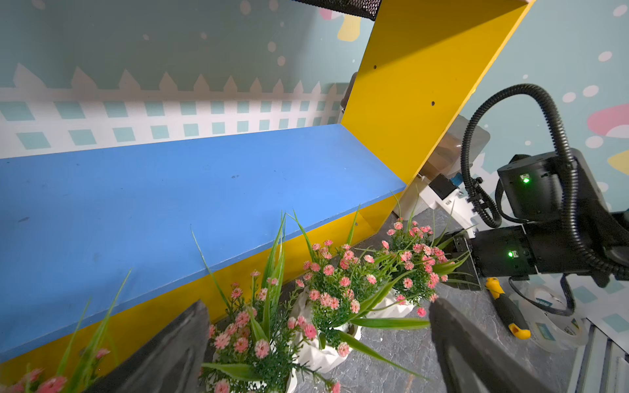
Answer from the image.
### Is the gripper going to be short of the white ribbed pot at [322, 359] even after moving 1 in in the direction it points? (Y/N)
Y

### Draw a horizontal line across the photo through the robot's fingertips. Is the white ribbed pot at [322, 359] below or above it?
below

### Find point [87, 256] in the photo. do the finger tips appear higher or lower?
lower

